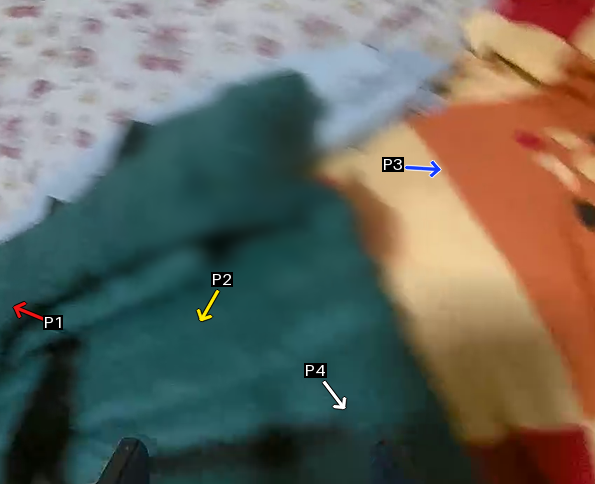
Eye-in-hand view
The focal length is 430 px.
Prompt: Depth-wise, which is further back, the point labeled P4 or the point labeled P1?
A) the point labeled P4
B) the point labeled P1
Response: B) the point labeled P1

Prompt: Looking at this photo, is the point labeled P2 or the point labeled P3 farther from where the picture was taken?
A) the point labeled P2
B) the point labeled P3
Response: B) the point labeled P3

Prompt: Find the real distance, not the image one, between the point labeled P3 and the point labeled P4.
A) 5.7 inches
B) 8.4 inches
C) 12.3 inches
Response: B) 8.4 inches

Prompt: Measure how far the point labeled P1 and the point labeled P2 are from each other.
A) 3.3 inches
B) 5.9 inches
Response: B) 5.9 inches

